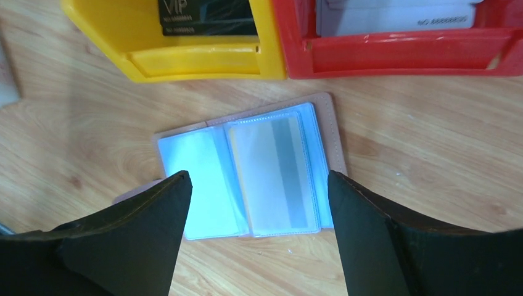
Is the straight-line distance from the robot's fingertips to the yellow bin at column 155, row 58 more than 20 centimeters? Answer yes or no.
Answer:
no
left or right: gripper position relative to the red bin at column 480, row 50 in the image?
Answer:
left
